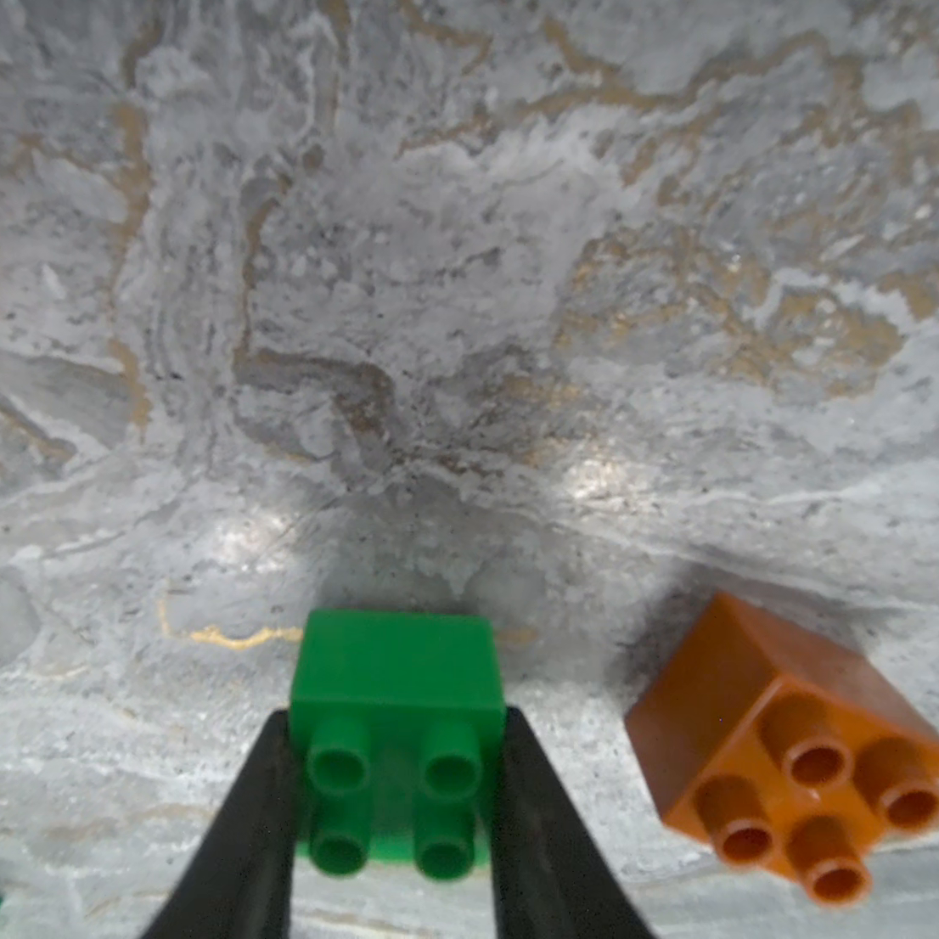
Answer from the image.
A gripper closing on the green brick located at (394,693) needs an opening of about 30 mm.
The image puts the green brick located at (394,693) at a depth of 82 mm.
